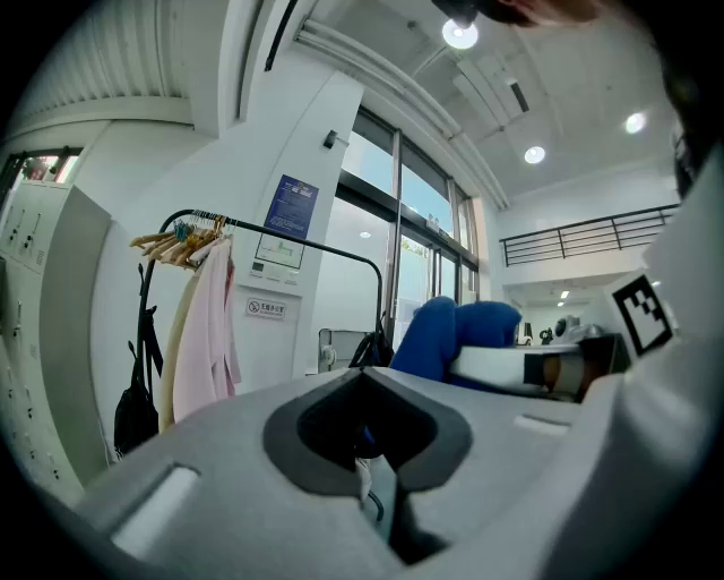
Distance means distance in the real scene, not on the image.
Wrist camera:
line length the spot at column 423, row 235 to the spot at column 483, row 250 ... 2.15 metres
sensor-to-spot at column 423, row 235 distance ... 2.36 metres
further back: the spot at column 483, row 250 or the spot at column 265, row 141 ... the spot at column 483, row 250
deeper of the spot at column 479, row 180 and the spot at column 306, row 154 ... the spot at column 479, row 180
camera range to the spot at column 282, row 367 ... 1.03 metres
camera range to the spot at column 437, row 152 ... 2.77 metres
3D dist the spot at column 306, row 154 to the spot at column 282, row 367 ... 1.64 metres
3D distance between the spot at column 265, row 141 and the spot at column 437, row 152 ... 3.32 metres
